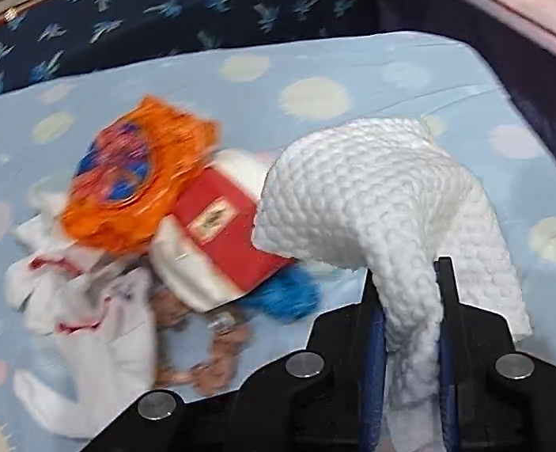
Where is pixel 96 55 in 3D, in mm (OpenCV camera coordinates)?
(-247, -205, 578)

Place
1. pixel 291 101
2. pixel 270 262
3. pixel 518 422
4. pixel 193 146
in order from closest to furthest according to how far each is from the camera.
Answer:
pixel 518 422, pixel 270 262, pixel 193 146, pixel 291 101

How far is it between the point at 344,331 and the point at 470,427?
33 mm

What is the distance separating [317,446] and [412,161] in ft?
0.236

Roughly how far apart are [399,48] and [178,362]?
14.76 inches

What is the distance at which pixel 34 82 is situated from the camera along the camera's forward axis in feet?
1.773

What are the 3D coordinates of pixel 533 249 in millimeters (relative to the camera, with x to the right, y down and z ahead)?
(175, 21, 305)

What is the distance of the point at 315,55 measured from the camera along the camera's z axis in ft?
1.535

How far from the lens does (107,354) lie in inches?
10.24

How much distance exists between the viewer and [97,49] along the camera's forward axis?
22.69 inches

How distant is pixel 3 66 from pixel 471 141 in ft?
1.936

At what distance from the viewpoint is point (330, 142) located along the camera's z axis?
0.117 meters

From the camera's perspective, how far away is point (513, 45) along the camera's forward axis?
2.069 ft

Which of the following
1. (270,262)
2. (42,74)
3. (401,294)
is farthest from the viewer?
(42,74)

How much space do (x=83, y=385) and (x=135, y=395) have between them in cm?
3.8

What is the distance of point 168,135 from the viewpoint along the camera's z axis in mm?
317

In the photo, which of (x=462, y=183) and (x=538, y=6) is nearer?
(x=462, y=183)

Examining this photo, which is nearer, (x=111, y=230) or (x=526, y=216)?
(x=111, y=230)

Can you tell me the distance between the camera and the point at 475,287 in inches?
4.62

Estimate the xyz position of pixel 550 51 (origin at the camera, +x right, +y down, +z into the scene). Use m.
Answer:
(0.292, -0.188, 0.443)

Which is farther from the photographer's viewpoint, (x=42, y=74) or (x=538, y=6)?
(x=42, y=74)

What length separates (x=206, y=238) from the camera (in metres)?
0.288

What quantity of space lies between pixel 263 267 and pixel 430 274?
187 millimetres
